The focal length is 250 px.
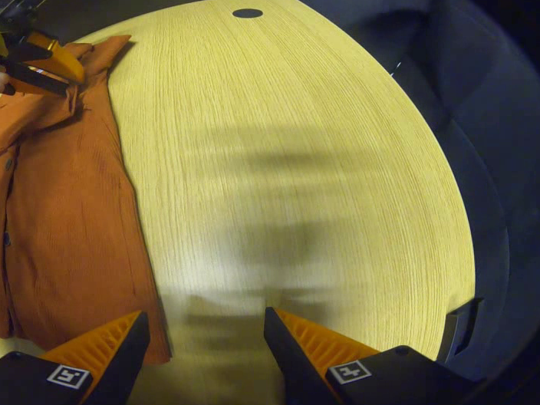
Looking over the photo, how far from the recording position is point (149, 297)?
7.09 inches

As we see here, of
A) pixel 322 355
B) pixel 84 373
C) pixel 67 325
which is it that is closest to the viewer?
pixel 84 373

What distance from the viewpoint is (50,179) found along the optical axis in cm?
20.7

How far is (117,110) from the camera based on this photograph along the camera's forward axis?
24.8 centimetres

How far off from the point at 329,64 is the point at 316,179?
195mm

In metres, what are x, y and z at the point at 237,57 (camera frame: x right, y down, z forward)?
(-0.030, -0.221, 0.279)

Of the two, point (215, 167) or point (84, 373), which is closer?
point (84, 373)

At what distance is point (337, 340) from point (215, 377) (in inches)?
5.42

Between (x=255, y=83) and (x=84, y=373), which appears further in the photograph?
(x=255, y=83)

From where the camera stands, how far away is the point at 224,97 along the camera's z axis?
254 mm

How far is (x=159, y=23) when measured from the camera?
0.33m

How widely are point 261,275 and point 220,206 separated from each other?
0.252 feet

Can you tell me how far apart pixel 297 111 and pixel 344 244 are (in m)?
0.16

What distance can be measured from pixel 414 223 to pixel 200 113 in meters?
0.26

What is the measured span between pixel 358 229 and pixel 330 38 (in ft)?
1.08

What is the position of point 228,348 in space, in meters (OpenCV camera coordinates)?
(-0.027, 0.142, 0.176)

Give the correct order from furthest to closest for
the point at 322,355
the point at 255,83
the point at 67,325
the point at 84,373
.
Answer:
1. the point at 255,83
2. the point at 67,325
3. the point at 322,355
4. the point at 84,373

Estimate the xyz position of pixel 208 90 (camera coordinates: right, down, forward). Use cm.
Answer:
(-6.5, -15.2, 25.8)

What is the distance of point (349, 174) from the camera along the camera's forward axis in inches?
8.93

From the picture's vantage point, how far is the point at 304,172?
0.743 feet

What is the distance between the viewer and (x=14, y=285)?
160mm

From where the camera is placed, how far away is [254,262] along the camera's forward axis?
0.20 m
